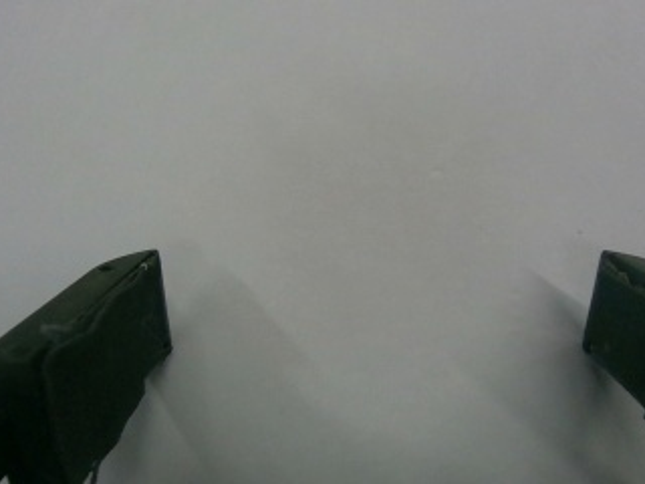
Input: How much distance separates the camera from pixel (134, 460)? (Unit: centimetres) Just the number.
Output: 9.1
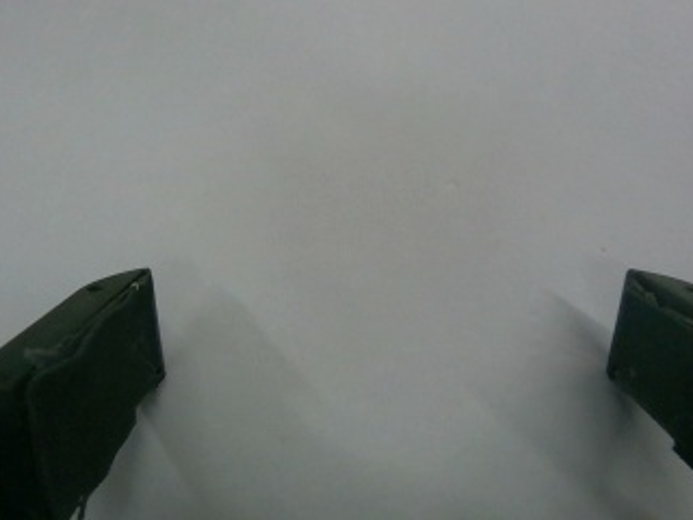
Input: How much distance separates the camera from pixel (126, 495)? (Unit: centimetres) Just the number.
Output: 8.9
